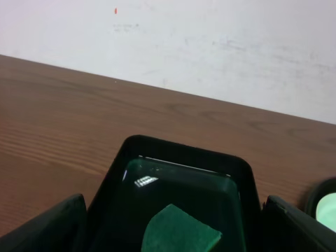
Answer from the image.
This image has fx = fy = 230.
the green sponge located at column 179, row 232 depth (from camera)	238 mm
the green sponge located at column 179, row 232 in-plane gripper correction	Right by 5 mm and down by 133 mm
